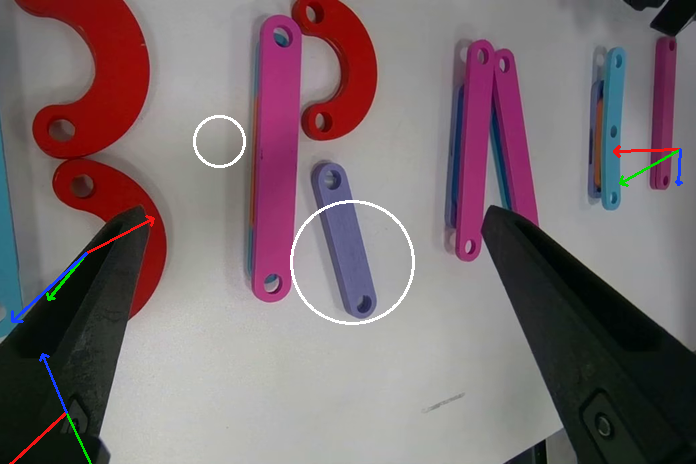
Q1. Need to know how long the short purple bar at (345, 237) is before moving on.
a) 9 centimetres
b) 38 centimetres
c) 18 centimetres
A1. a) 9 centimetres

